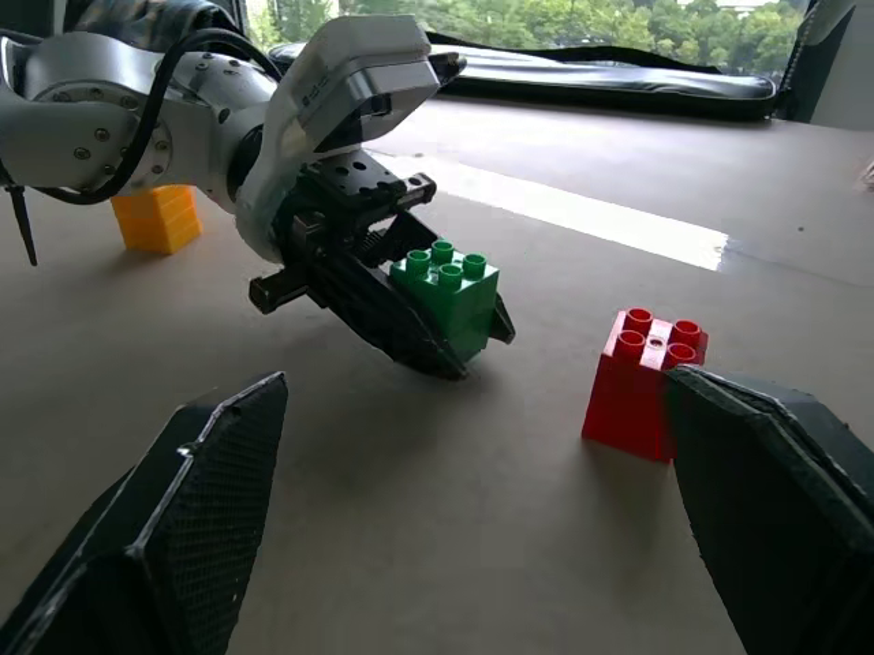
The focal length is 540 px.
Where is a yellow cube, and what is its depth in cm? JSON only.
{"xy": [156, 217], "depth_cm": 30.0}
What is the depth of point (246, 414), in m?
0.081
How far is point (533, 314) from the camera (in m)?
0.260
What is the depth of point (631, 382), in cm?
17.8
